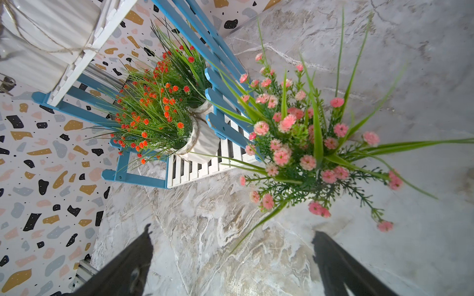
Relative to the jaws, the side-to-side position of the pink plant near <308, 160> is 5.4 cm right.
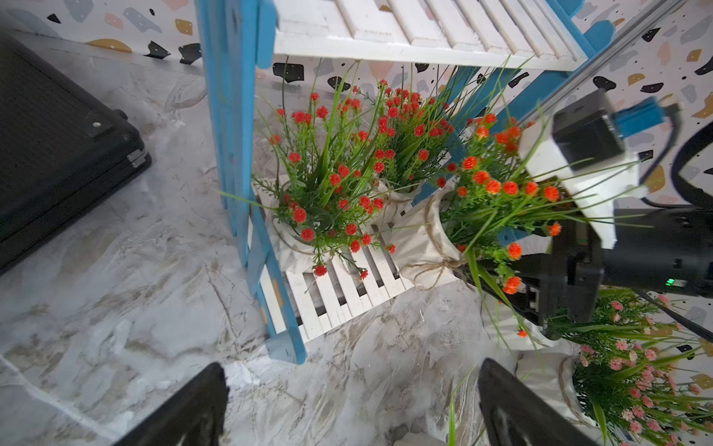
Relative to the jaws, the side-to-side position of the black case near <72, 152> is 26.2 cm left.
